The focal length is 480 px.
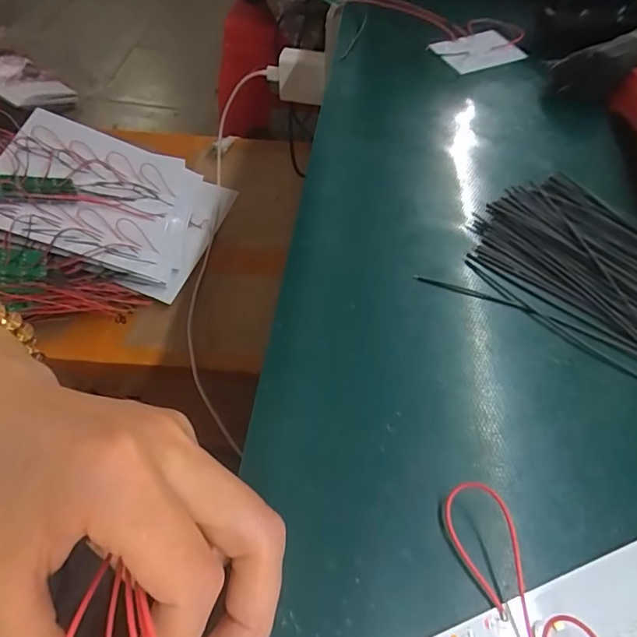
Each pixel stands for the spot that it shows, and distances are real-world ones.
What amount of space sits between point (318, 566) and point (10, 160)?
2.075 ft

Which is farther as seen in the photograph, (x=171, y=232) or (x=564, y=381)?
(x=171, y=232)

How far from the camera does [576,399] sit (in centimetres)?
20.9

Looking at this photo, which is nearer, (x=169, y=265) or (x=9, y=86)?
(x=169, y=265)

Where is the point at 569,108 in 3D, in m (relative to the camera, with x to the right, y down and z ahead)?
(0.182, -0.152, 0.348)

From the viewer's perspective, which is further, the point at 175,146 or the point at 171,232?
the point at 175,146

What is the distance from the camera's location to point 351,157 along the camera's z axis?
294 millimetres

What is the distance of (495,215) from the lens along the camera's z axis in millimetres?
271

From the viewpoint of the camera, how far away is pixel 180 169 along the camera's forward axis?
2.425 feet

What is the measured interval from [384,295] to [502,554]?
0.121 meters

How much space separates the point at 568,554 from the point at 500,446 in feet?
0.140

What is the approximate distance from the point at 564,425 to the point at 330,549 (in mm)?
110

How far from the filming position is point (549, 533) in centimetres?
17.5

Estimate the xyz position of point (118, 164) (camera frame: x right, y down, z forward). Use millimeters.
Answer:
(-278, -214, 668)

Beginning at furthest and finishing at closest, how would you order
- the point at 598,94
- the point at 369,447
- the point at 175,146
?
the point at 175,146 > the point at 598,94 > the point at 369,447

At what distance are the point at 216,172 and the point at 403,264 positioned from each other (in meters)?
0.579

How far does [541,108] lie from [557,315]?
0.200 m

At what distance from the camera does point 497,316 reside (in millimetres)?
236

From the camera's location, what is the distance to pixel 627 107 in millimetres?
355

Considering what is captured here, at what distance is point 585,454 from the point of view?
0.194m

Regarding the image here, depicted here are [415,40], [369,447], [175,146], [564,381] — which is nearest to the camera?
[369,447]

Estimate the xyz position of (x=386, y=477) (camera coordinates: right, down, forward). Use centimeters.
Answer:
(2.6, 6.1, 18.3)

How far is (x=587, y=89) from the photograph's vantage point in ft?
1.140
